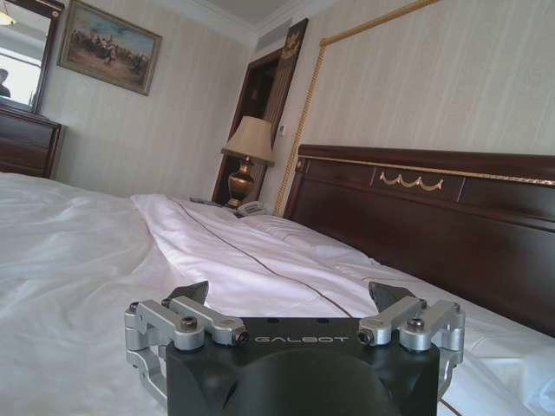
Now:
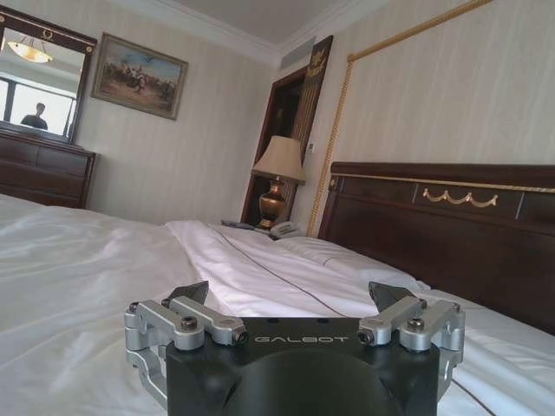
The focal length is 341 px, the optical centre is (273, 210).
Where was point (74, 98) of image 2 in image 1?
[38, 66]
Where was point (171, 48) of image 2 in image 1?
[144, 20]
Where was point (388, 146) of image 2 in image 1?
[352, 131]
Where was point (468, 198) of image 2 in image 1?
[418, 182]
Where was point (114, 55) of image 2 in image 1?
[82, 23]
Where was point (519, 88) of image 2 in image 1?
[469, 80]
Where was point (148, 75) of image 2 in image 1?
[119, 47]
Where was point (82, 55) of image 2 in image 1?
[48, 19]
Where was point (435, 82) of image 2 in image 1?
[398, 71]
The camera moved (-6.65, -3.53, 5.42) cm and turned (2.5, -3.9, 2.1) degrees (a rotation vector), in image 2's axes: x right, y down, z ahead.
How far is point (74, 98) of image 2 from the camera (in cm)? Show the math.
Match in image 1: (38, 66)
Lens distortion: small
With the camera's turn undone = (38, 66) rotated by (-2.5, 3.9, -2.1) degrees = (70, 97)
Parallax in x = 70 - 74 = -4 px, too small to triangulate
Depth by eye ~ 308.9 cm
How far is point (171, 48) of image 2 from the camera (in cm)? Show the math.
Match in image 1: (144, 20)
Lens distortion: small
With the camera's turn undone = (144, 20) rotated by (-2.5, 3.9, -2.1) degrees = (166, 47)
Parallax in x = 166 - 171 = -5 px, too small to triangulate
Depth by eye ~ 338.7 cm
